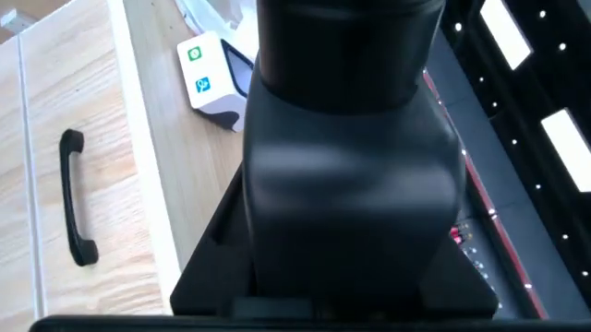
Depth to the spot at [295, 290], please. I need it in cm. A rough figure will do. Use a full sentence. The estimated depth of the spot at [295, 290] from the camera is 7 cm.
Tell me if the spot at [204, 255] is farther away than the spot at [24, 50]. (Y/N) N.
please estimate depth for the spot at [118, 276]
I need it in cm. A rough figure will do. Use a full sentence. The spot at [118, 276] appears at a camera distance of 27 cm.
